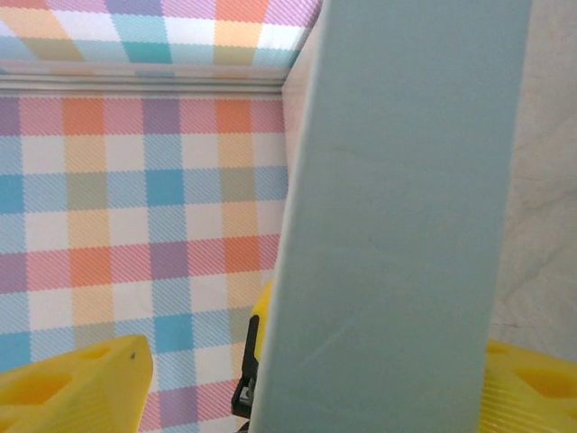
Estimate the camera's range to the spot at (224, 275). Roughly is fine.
~87 cm
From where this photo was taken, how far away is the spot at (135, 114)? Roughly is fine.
~84 cm
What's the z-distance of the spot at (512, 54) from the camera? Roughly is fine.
~6 cm
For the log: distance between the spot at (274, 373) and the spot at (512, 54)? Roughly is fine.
~7 cm
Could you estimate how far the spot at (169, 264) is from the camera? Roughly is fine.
~84 cm
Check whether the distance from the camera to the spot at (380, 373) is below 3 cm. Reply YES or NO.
NO
